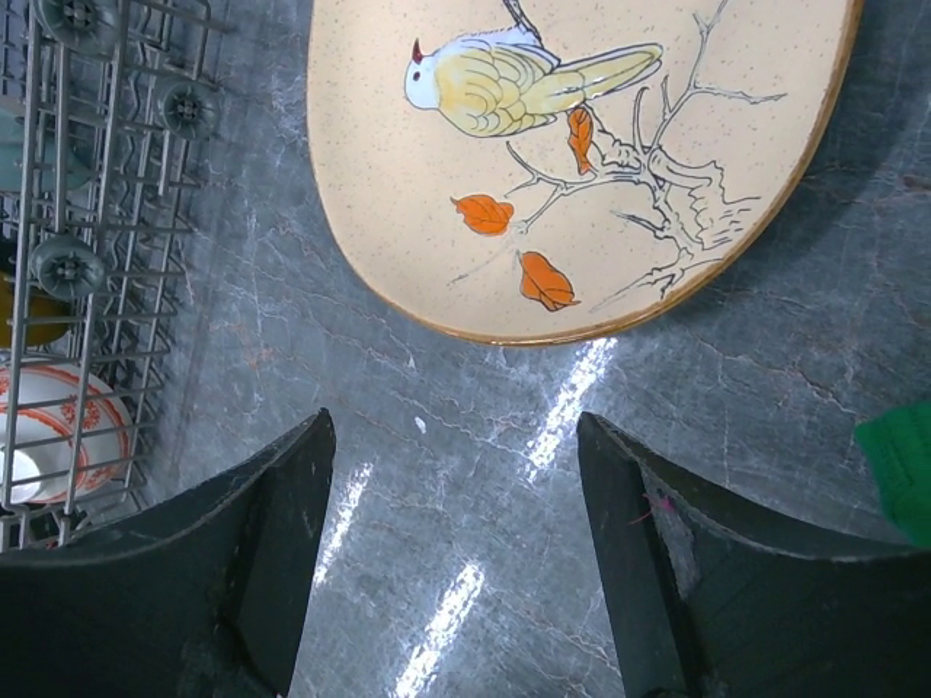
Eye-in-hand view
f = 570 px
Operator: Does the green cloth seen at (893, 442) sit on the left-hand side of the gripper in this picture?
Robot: no
